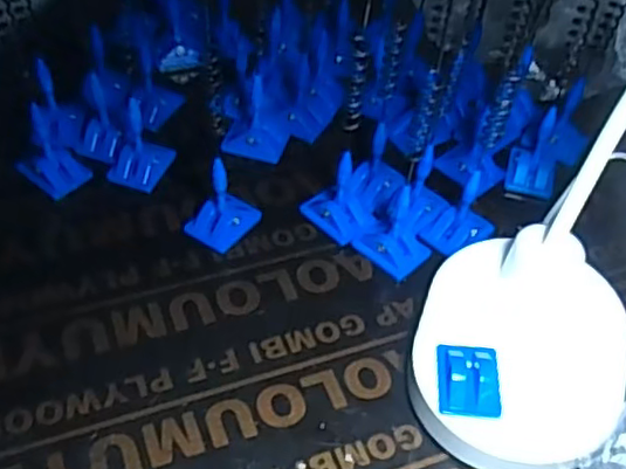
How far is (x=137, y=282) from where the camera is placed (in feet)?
1.561

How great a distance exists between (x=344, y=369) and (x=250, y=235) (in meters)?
0.123

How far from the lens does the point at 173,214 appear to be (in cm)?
51.5

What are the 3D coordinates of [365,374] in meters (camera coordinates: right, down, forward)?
(0.032, 0.085, 0.432)

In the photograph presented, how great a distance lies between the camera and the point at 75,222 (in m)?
0.501

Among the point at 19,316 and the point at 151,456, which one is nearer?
the point at 151,456

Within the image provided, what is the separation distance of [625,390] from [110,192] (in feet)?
1.173

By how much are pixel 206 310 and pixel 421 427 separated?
0.151 metres

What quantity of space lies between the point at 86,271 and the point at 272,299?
0.397 ft

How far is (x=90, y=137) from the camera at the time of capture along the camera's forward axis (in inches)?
21.77

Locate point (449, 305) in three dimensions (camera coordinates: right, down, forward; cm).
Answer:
(8.2, 4.4, 44.0)

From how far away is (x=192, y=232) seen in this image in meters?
0.501

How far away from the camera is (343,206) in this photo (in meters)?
0.510

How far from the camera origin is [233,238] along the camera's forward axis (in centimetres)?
49.6

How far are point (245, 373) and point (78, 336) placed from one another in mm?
104

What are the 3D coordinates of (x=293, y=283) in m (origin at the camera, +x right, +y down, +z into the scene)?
(-0.013, 0.033, 0.477)

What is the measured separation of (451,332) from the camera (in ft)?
1.409

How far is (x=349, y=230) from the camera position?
0.502 metres

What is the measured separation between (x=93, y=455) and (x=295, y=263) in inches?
7.02
